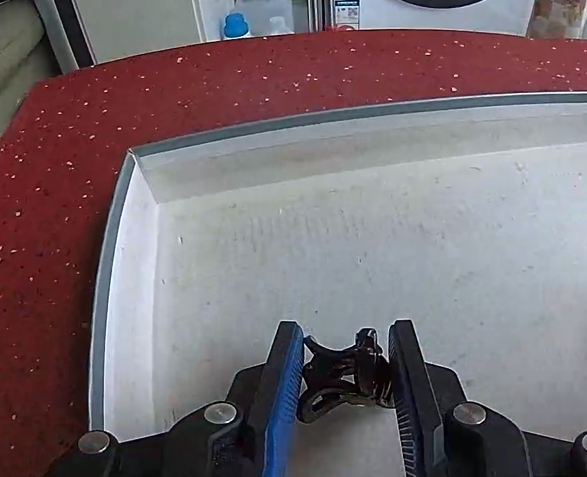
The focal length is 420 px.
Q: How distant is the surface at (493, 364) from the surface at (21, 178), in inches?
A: about 11.0 inches
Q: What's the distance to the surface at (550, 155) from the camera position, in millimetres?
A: about 190 millimetres
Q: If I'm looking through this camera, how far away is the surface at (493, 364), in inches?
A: about 5.3 inches
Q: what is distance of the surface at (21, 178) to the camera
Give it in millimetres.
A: about 230 millimetres
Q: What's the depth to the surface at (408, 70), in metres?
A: about 0.249 metres
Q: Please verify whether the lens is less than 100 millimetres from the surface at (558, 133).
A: no
